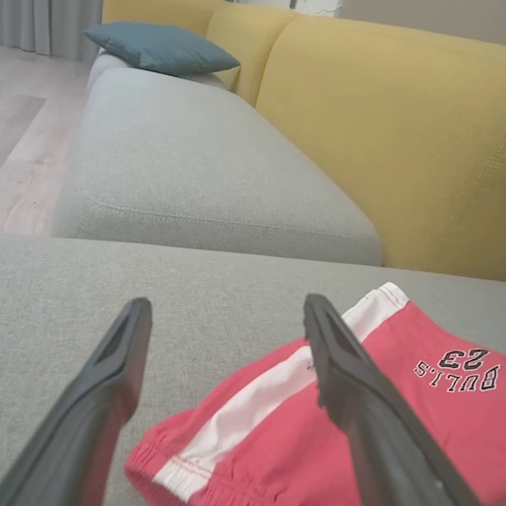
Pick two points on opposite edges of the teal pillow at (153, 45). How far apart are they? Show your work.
Physical size ≈ 65.8 cm
Edges: (85, 32), (239, 63)
Size in pixels = sqrt((239 - 85)^2 + (63 - 32)^2) = 157 px
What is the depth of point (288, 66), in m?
1.29
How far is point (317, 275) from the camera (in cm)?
44.1
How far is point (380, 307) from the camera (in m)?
0.37
